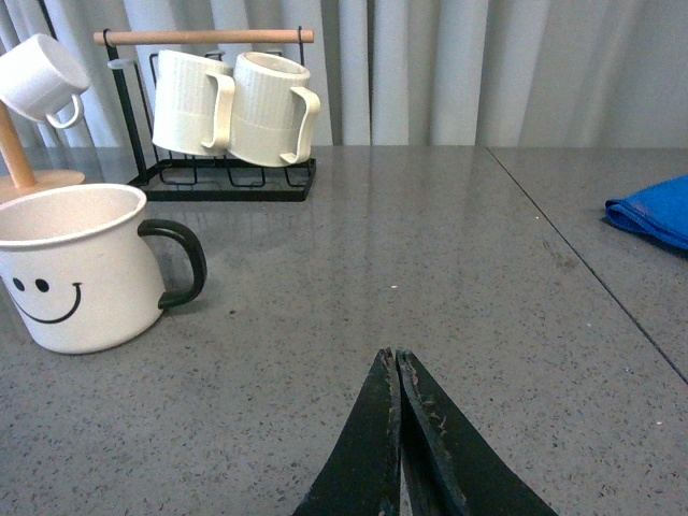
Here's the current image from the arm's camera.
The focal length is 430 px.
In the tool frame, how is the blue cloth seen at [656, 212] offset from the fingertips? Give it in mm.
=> right by 294, down by 94 and forward by 307
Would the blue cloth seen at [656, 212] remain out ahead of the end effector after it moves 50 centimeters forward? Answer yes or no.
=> No.
